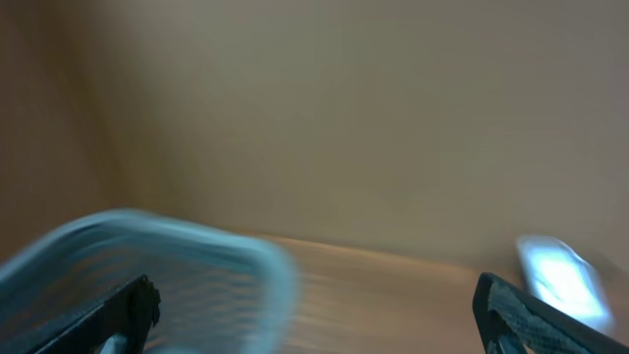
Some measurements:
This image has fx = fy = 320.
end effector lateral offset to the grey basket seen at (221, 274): 10.9 cm left
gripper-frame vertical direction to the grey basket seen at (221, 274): down
